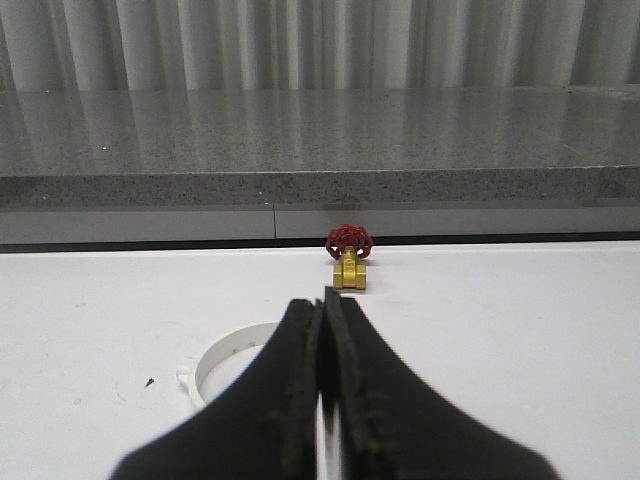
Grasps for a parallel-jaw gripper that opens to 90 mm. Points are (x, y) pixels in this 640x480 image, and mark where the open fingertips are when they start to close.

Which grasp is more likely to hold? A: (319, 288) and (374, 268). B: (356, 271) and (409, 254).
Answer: A

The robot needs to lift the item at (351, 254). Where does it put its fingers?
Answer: [[335, 289], [379, 259]]

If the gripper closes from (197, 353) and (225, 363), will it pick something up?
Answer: Yes

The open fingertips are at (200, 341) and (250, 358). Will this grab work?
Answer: Yes

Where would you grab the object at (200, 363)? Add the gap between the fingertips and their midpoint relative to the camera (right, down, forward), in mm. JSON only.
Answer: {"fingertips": [[194, 352], [229, 365]], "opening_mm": 37, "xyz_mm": [-90, 116, 404]}

